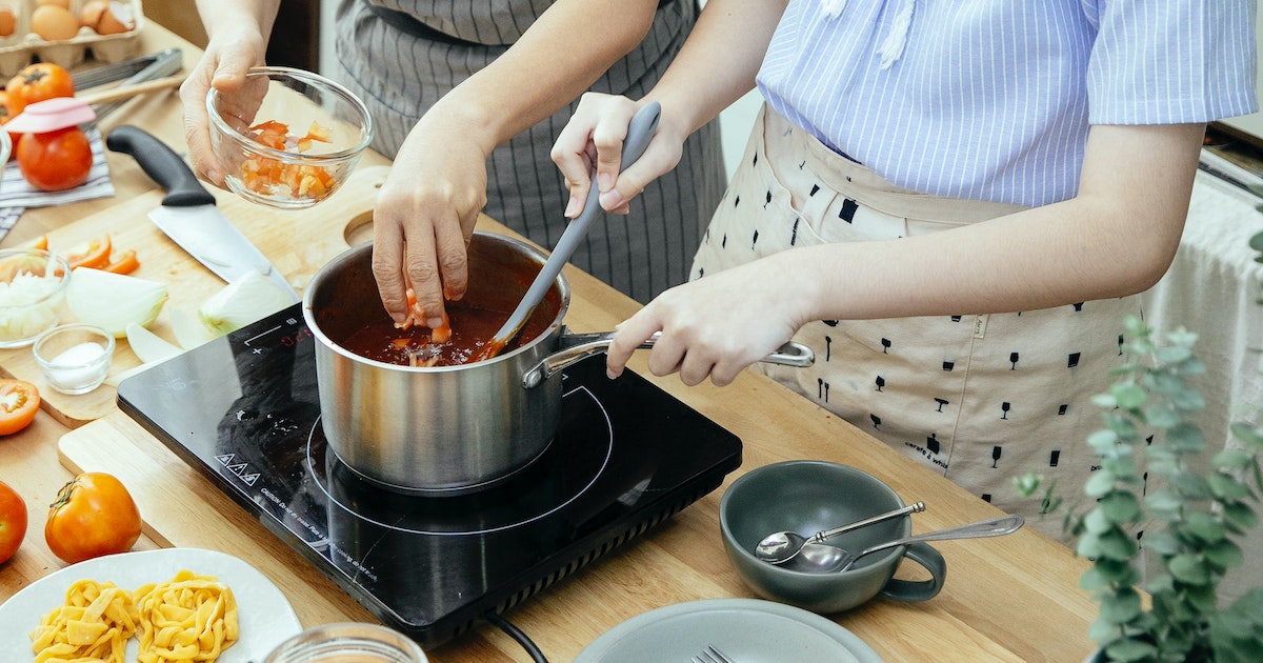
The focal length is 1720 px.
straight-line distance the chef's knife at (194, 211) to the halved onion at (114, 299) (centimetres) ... 15
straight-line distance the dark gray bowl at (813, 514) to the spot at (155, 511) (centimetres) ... 44
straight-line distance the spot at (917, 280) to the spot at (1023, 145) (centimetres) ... 14
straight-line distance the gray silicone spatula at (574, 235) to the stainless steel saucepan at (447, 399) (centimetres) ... 16
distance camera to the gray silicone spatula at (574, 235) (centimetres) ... 114
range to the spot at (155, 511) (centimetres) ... 115
